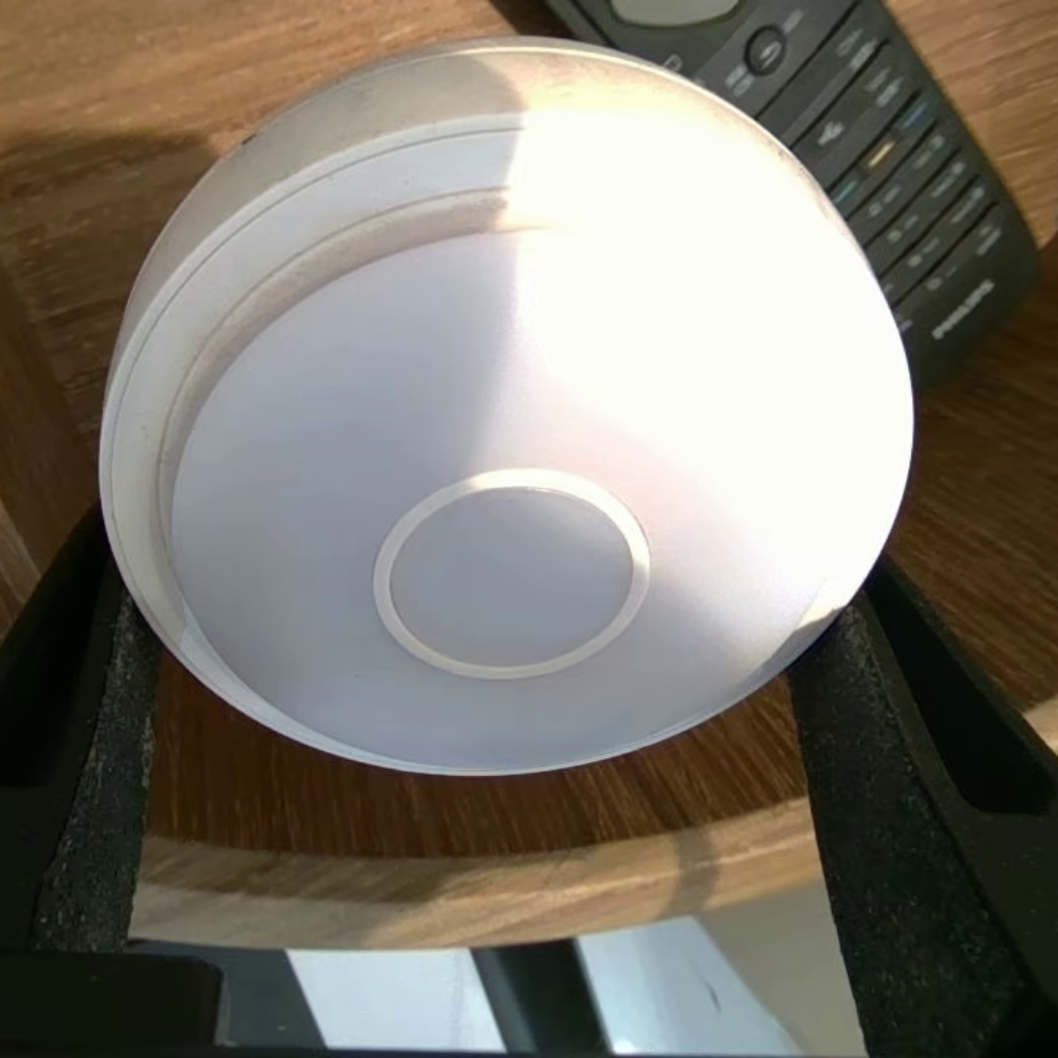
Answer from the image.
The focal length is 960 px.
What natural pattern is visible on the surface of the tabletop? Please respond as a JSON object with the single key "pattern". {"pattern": "wood grain"}
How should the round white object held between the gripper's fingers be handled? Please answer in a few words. Grip gently by opposite sides.
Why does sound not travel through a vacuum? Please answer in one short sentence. Sound requires a material medium whose particles can vibrate.
Verify: width of the white dome near (x=515, y=440) > 10 centimeters? No.
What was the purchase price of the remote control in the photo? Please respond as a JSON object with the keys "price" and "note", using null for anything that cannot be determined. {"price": null, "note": "The purchase price cannot be determined from the photo."}
